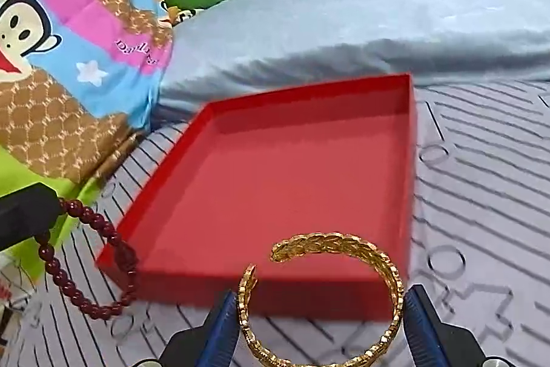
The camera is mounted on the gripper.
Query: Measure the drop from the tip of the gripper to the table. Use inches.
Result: 4.0
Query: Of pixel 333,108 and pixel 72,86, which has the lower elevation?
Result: pixel 333,108
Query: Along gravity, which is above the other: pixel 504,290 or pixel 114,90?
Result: pixel 114,90
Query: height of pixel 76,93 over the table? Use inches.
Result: 4.1
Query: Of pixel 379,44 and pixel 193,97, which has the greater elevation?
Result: pixel 379,44
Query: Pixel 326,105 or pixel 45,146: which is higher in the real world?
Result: pixel 45,146
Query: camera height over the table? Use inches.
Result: 8.5
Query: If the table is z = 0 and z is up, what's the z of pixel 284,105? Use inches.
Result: 1.1
